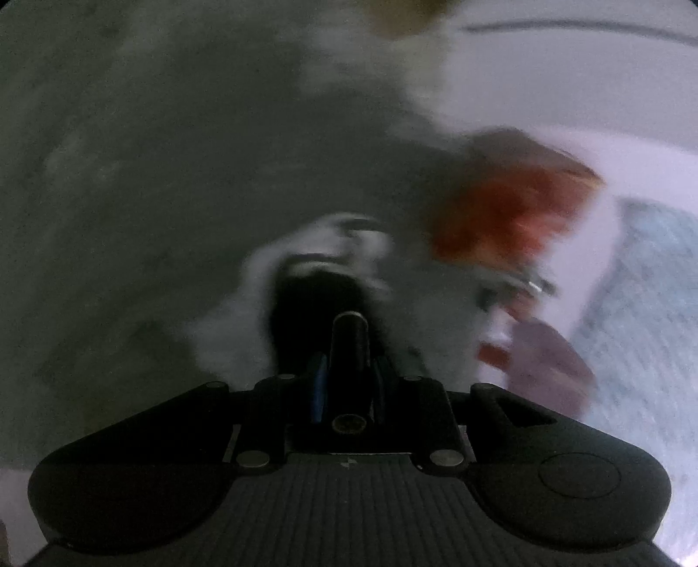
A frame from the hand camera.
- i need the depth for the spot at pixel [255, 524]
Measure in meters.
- 0.042 meters
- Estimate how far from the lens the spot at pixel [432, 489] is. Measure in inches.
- 2.1 inches
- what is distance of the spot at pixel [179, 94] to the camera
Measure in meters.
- 0.092 meters
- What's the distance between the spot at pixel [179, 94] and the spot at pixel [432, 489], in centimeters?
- 13.9 centimeters
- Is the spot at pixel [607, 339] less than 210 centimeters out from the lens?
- yes
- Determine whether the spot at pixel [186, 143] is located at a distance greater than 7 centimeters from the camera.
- yes
